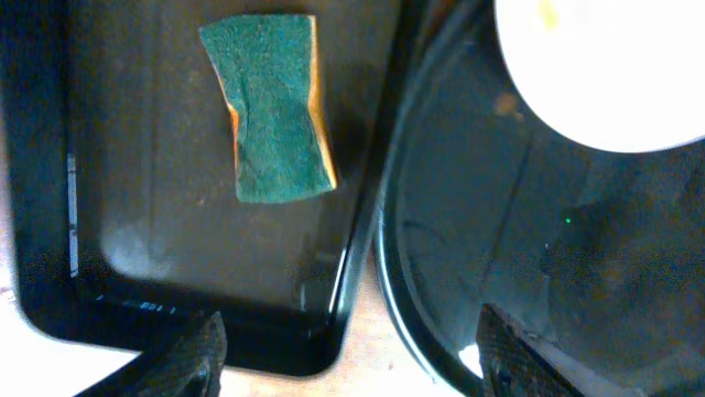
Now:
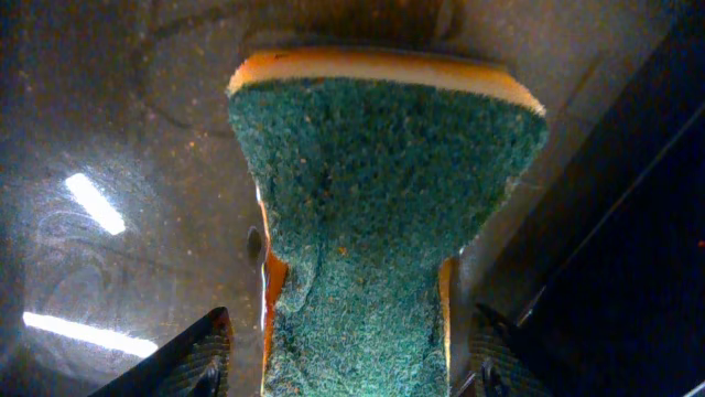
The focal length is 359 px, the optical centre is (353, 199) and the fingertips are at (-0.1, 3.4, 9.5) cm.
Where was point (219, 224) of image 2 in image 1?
[209, 121]
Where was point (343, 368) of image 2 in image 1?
[268, 157]
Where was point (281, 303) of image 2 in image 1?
[239, 136]
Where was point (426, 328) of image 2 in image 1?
[306, 135]
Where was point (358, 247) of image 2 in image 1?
[256, 81]
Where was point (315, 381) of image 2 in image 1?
[263, 173]
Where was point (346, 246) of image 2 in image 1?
[251, 82]
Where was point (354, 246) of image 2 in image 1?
[254, 81]
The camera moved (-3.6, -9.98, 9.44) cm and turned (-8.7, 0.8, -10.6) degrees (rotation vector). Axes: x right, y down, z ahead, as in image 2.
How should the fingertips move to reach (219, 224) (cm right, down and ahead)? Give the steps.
Match in image 1: (209, 121)
Lens distortion: small
Without the rotation = (209, 121) rotated by (8.7, -0.8, 10.6) degrees = (218, 33)
Disparity in y = 33 - 224 = -191 px
Pixels from centre = 33 - 199 = -166 px
Depth = (focal length · move down - pixels from centre · move ahead) / disparity = (359 · (-9.98) - (-166) · 9.44) / (-191) = (-3582.82 - (-1567.04)) / (-191) = -2015.78 / (-191) = 10.6 cm
Right of the camera = (x - centre x) · depth / focal length = (219 - 353) · 10.6 / 359 = -4.0 cm
Down from the camera = (y - centre y) · depth / focal length = (224 - 199) · 10.6 / 359 = 0.7 cm
Offset = (right, down, depth) - fingertips = (-4.0, 0.7, 10.6) - (-0.1, 3.4, 9.5) = (-3.9, -2.7, 1.1) cm
Is that point where the fingertips would close? no
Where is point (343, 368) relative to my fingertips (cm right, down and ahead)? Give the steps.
Match in image 1: (268, 157)
Lens distortion: small
Without the rotation = (268, 157) rotated by (8.7, -0.8, 10.6) degrees = (274, 84)
Disparity in y = 84 - 368 = -284 px
Pixels from centre = 84 - 199 = -115 px
Depth = (focal length · move down - pixels from centre · move ahead) / disparity = (359 · (-9.98) - (-115) · 9.44) / (-284) = (-3582.82 - (-1085.6)) / (-284) = -2497.22 / (-284) = 8.8 cm
Right of the camera = (x - centre x) · depth / focal length = (343 - 353) · 8.8 / 359 = -0.2 cm
Down from the camera = (y - centre y) · depth / focal length = (368 - 199) · 8.8 / 359 = 4.1 cm
Offset = (right, down, depth) - fingertips = (-0.2, 4.1, 8.8) - (-0.1, 3.4, 9.5) = (-0.1, 0.7, -0.7) cm
Is that point where the fingertips would close? yes
